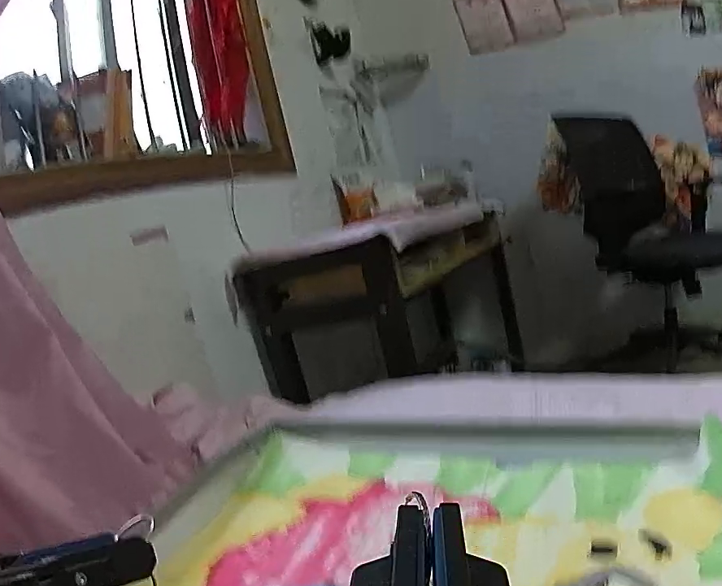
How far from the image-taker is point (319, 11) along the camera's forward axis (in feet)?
5.729

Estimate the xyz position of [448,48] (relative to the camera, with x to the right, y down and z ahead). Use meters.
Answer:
(0.336, -1.066, 1.945)

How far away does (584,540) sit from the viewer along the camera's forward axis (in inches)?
9.07

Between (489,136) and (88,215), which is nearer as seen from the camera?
(88,215)

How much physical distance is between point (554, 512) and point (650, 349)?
171.8 centimetres

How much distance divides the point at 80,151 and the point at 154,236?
24.7cm

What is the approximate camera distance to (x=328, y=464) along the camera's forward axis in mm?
366

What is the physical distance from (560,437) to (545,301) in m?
1.779

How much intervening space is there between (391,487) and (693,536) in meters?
0.202

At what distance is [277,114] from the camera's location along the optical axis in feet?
4.572

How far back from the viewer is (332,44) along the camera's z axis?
1.636 metres

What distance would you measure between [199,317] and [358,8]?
175.8cm

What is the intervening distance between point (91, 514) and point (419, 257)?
3.102 ft

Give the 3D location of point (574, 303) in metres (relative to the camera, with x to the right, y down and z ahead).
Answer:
(0.872, 0.021, 1.931)

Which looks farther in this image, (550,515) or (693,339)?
(693,339)

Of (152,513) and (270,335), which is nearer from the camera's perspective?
(152,513)

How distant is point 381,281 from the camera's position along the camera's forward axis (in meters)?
1.001

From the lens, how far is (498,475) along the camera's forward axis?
0.317 m

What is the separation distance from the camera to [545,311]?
199.2 centimetres

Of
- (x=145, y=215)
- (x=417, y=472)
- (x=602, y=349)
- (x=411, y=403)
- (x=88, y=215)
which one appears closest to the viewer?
(x=417, y=472)

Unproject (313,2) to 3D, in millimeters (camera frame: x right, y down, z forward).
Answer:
(-212, -1149, 1715)

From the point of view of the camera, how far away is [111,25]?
3.216 feet

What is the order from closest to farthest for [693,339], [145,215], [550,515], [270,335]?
[550,515], [145,215], [270,335], [693,339]
